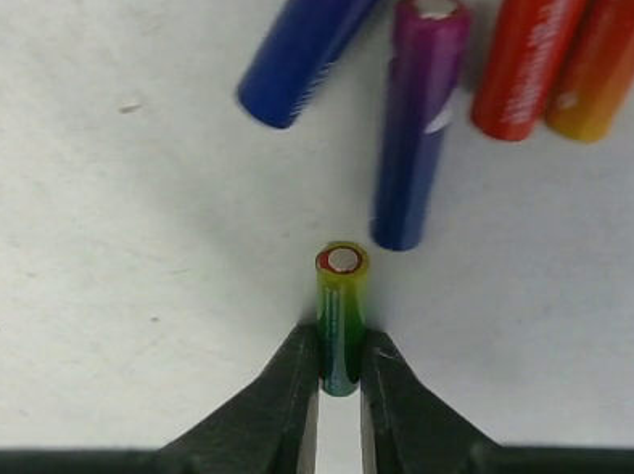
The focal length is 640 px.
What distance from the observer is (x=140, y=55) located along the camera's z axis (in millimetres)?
99

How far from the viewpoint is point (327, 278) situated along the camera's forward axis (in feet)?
0.410

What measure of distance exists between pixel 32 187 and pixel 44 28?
0.113 feet

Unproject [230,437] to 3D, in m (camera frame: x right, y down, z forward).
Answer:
(-0.011, 0.027, 0.083)

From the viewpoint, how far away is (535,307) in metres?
0.135

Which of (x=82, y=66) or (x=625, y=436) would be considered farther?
(x=625, y=436)

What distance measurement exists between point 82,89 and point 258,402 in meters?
0.057

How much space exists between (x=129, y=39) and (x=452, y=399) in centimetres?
11.8

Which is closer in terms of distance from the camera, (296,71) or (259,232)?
(296,71)

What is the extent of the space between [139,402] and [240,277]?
0.220 ft

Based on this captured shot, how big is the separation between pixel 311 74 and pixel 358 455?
139mm

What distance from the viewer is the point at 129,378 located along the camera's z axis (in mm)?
169

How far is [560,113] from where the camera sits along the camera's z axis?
0.295 feet

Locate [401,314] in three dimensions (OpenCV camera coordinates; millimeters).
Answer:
(19, 17, 140)

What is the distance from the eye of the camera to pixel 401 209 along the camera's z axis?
0.106m

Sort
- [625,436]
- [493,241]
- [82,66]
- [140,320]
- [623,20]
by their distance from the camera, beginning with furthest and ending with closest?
[625,436]
[140,320]
[493,241]
[82,66]
[623,20]

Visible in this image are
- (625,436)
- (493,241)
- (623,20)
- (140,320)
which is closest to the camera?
(623,20)

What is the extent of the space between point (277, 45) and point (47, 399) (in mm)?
137

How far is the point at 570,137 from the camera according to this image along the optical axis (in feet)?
0.300

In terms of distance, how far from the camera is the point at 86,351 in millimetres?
160

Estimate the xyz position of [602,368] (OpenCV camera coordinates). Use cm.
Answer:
(7.0, 3.2, 15.0)

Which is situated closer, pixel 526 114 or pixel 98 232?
pixel 526 114

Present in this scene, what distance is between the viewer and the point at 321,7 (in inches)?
3.24
